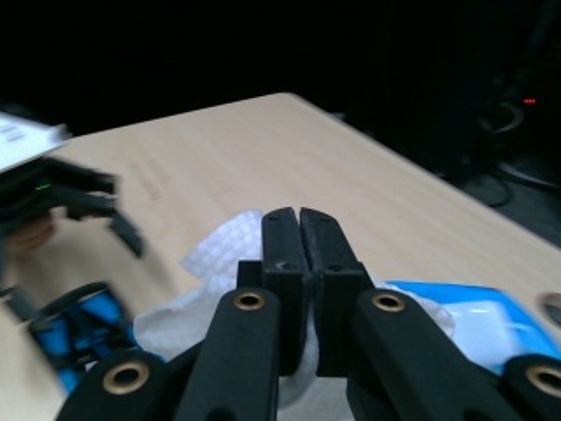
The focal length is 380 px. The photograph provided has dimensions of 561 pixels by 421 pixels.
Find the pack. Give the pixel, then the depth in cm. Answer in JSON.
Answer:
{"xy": [491, 320], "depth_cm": 25.6}

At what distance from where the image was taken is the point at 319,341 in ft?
0.253

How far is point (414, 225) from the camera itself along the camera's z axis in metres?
0.447

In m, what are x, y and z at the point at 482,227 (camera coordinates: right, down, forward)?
(0.235, 0.019, 0.457)

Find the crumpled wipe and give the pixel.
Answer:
(225, 264)

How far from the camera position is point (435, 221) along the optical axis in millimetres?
456

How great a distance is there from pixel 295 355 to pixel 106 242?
35.4cm

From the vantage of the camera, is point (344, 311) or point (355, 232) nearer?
point (344, 311)

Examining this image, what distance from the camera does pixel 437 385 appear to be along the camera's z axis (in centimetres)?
5.1

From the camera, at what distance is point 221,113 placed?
2.101 ft

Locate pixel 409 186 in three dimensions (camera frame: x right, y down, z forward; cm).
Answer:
(16.8, -3.1, 51.1)

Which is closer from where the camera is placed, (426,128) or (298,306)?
(298,306)

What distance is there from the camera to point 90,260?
0.360 meters

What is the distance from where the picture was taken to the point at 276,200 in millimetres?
462

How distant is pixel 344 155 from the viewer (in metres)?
0.563

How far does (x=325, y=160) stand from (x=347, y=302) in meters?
0.483

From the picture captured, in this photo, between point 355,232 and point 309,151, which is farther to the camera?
point 309,151

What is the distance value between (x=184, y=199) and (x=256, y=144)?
0.165 metres

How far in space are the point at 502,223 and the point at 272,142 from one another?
1.040ft
